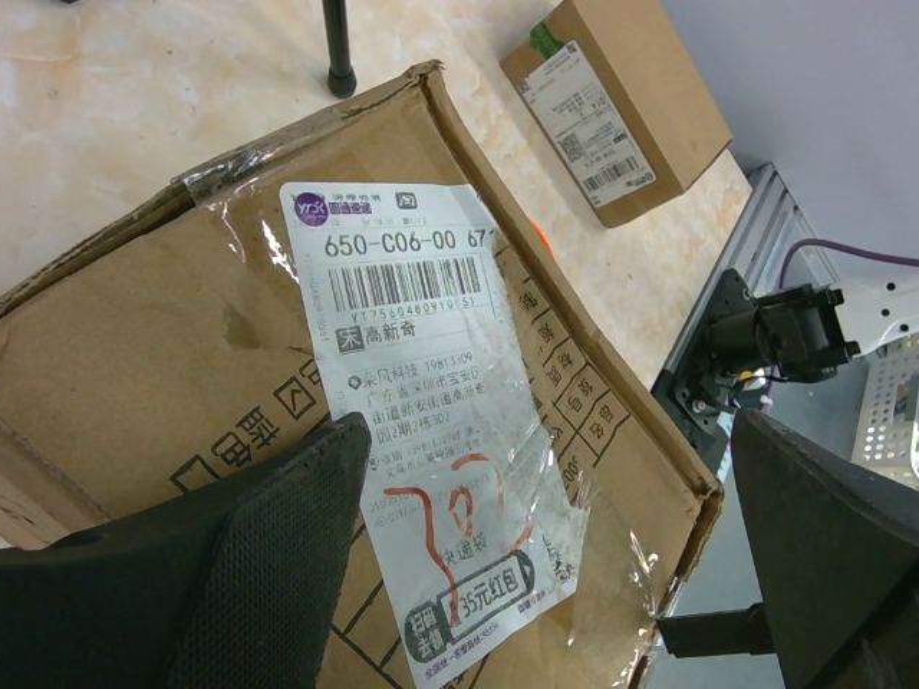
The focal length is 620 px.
Relative to the jaws, the side-to-side position of the white shipping label @ (565, 92) is 0.01 m to the right.
To bring the tool in line with the box @ (602, 72), nudge it right.
In the pointing direction, the distance still to close between the jaws and the box @ (602, 72) is 0.40 m.
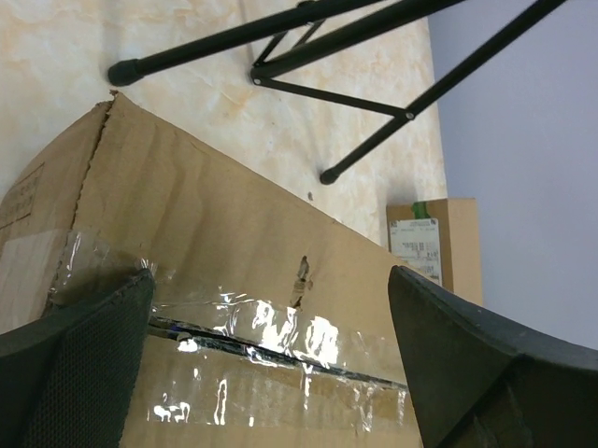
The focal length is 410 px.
Relative to the jaws, the side-to-side position of the smaller brown cardboard express box @ (129, 187) is 0.05 m to the left.
